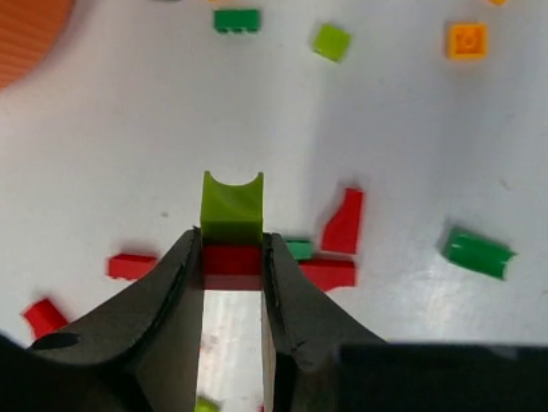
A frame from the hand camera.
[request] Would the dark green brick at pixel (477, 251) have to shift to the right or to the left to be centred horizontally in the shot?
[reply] Left.
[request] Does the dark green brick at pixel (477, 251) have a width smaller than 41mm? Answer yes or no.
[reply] Yes.
